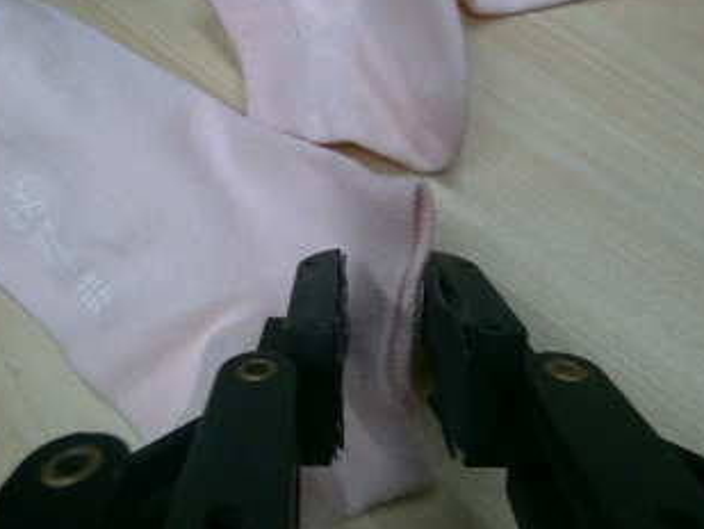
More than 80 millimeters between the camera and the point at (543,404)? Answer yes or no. No.
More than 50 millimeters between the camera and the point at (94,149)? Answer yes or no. Yes.
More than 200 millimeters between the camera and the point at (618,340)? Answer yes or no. No.
